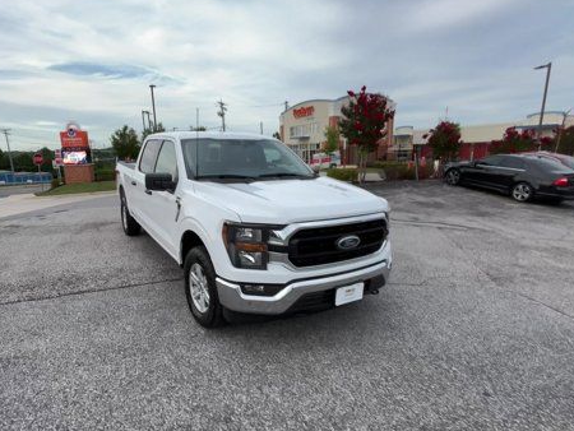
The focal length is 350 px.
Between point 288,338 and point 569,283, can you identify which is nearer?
point 288,338

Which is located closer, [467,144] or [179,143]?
[179,143]

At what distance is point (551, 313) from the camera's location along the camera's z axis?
4.18m

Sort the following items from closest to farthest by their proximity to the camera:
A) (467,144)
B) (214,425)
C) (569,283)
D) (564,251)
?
1. (214,425)
2. (569,283)
3. (564,251)
4. (467,144)

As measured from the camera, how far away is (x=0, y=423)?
1.98 m

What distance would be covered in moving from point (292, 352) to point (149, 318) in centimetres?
154

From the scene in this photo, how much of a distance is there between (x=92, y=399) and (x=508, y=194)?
13524 mm

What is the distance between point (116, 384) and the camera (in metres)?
2.44

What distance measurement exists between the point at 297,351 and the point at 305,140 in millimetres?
53220

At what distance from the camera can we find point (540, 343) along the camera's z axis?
3.48 metres

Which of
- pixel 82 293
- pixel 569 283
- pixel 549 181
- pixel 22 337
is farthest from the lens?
pixel 549 181

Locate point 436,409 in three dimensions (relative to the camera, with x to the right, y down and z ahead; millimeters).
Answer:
(996, 1325, 2481)

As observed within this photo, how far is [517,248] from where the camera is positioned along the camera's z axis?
22.6 ft

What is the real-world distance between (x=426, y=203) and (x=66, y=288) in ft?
34.3

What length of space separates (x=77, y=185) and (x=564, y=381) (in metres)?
28.6

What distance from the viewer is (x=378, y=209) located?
3.27 m

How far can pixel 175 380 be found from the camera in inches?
100

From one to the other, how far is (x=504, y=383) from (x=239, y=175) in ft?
9.60

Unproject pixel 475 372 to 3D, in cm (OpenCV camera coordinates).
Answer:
(146, 125, 294)

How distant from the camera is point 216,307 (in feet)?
10.0

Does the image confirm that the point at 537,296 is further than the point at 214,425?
Yes

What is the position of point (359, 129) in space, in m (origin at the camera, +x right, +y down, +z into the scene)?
(2.92, -3.63, 15.53)

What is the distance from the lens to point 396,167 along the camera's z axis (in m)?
18.7
